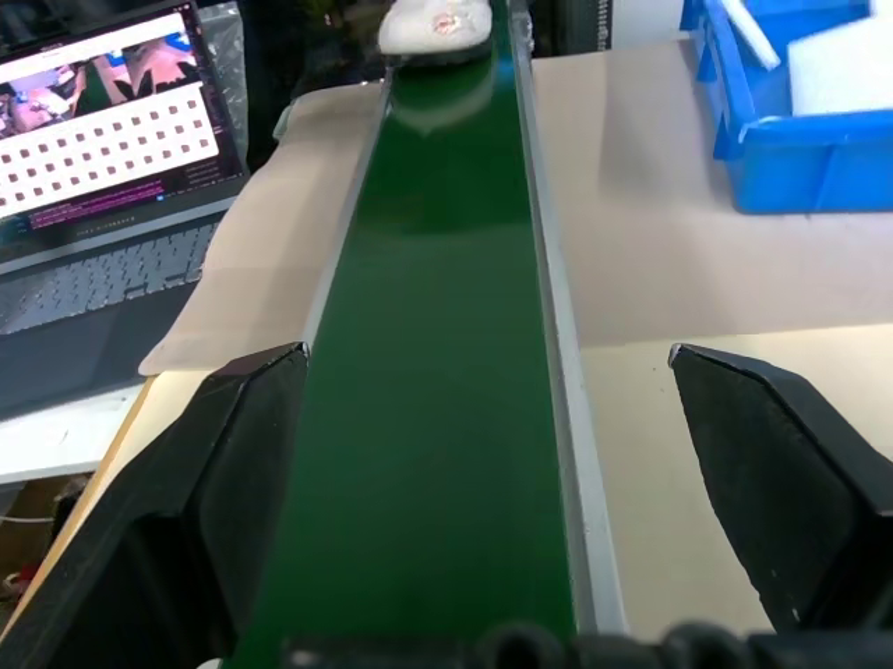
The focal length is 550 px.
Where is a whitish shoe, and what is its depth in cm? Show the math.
Position in the image: (451, 28)
Opposite edges: (380, 31), (490, 31)
Apparent span = 490 - 380 = 110 px
Physical span ≈ 7.5 cm
Distance = focal length · physical span / apparent span = 550 · 7.5 / 110 = 37.5 cm
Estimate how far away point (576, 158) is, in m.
0.376
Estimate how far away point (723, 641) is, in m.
0.049
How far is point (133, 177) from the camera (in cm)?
52.0
